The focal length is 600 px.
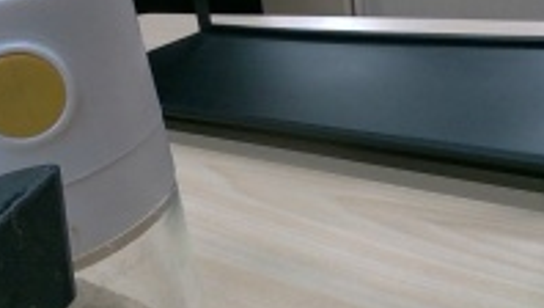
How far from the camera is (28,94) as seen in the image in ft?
0.23

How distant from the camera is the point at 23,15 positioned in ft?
0.24

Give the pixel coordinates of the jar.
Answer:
(111, 188)

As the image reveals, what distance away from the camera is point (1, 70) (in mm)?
70

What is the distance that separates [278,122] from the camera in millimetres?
284

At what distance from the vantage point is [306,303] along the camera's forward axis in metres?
0.18

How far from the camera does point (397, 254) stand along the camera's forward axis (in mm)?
192
